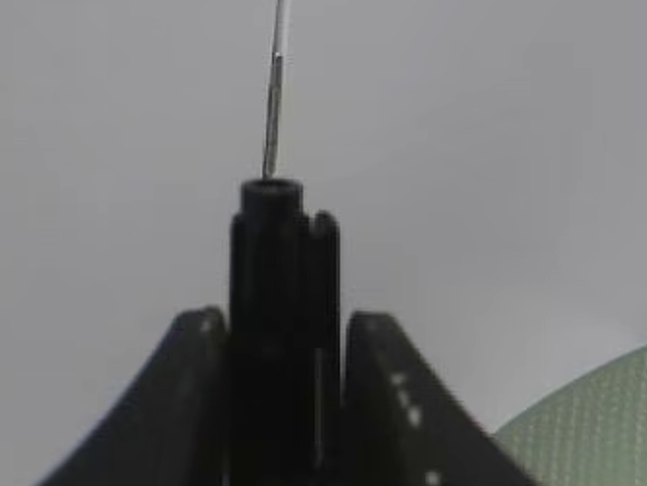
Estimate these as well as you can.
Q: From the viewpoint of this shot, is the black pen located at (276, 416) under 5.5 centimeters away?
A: no
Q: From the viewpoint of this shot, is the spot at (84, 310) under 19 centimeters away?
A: no
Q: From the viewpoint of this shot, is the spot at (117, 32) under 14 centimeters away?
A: no
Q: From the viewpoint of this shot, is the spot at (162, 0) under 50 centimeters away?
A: yes
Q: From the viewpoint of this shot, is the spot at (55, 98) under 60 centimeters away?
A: yes
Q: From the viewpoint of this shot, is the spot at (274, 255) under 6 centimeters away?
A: no
